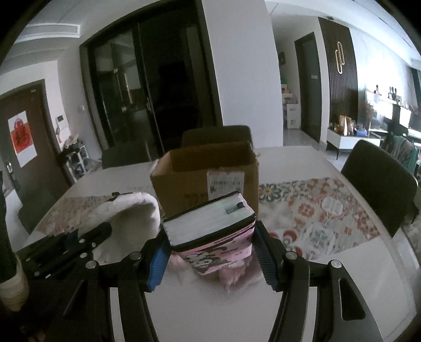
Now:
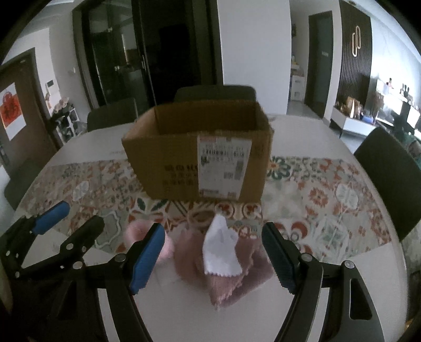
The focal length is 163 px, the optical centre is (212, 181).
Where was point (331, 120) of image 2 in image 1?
[328, 142]
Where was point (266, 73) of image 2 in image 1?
[261, 108]
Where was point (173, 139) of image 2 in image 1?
[190, 175]
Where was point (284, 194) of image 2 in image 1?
[276, 211]
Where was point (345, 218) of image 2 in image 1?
[331, 223]
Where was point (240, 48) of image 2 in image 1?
[235, 86]
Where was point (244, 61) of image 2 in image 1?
[239, 99]
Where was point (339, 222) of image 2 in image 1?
[325, 226]
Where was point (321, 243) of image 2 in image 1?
[310, 244]
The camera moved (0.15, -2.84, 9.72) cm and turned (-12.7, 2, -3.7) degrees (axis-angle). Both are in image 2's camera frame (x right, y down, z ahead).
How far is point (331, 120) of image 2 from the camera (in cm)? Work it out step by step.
Match in image 1: (328, 142)
Lens distortion: too large to triangulate
Estimated depth ≈ 191.7 cm
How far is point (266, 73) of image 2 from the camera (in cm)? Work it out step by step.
Match in image 1: (261, 108)
Lens distortion: too large to triangulate
Estimated depth ≈ 111.3 cm
